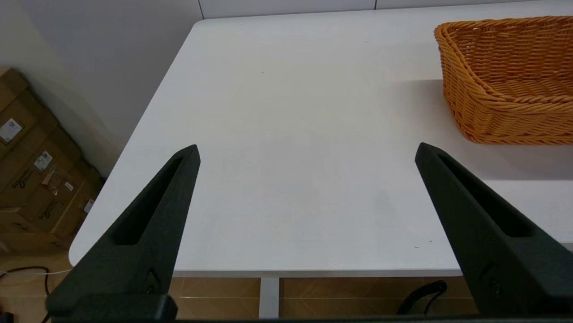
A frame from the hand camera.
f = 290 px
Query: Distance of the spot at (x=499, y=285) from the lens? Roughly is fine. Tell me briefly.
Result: Approximately 3 inches.
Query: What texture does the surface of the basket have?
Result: A woven, wicker-like texture
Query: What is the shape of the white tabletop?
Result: Rectangular with rounded corners
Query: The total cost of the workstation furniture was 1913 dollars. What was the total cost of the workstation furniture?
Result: 1913 dollars
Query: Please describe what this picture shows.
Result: Two black gripper fingers extend over a mostly empty white table with an orange-brown woven basket at its right side, while cardboard boxes are stacked on the floor to the left.
